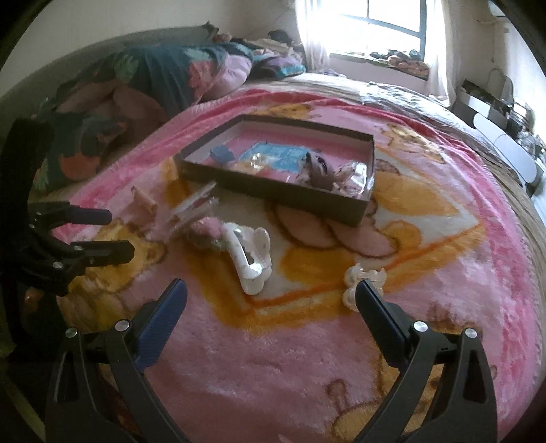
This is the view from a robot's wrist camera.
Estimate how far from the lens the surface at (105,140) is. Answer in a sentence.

The distance from the camera to the surface at (105,140) comes out to 0.406 meters.

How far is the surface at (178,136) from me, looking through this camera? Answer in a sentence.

In this image, the depth of the surface at (178,136) is roughly 0.473 meters.

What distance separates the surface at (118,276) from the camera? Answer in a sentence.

The z-distance from the camera to the surface at (118,276) is 0.186 meters.

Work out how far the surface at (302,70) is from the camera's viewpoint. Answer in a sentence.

From where the picture was taken, the surface at (302,70) is about 1.290 meters away.

